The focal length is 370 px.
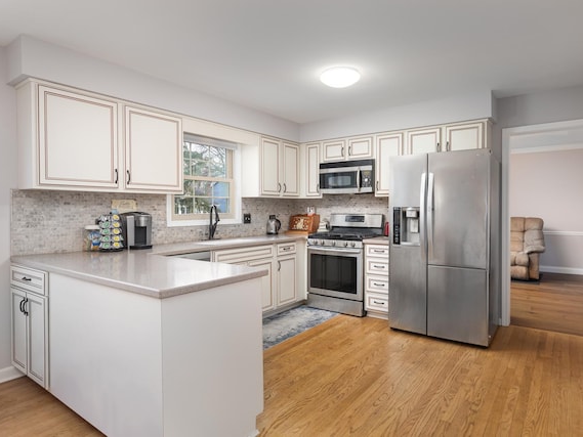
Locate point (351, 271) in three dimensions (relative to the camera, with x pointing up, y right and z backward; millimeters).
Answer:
(-587, 671, -4004)

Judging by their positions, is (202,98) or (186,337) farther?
(202,98)

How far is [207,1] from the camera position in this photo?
203 centimetres

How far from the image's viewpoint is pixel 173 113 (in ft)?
10.9

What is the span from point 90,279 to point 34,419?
0.99 meters

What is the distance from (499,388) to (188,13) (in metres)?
3.07

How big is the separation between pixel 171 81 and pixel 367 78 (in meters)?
1.71

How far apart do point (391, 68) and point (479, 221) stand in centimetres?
147

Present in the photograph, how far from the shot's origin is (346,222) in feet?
15.3

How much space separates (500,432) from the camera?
6.28ft

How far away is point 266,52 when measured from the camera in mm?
2657

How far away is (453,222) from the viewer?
3.17 metres

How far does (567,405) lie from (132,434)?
2.44 meters

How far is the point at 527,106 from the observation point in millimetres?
3490

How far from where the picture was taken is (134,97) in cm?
302

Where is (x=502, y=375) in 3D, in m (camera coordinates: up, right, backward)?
(-1.13, 1.52, -2.57)

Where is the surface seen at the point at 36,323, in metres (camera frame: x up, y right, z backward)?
(-0.67, -1.62, -2.39)

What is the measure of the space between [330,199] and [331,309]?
4.92 feet

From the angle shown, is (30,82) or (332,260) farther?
(332,260)

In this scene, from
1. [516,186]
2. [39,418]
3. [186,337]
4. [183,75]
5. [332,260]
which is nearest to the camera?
[186,337]

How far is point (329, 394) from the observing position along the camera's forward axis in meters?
2.35

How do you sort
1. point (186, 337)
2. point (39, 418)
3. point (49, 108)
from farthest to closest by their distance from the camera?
point (49, 108) → point (39, 418) → point (186, 337)

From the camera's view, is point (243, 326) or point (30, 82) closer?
point (243, 326)
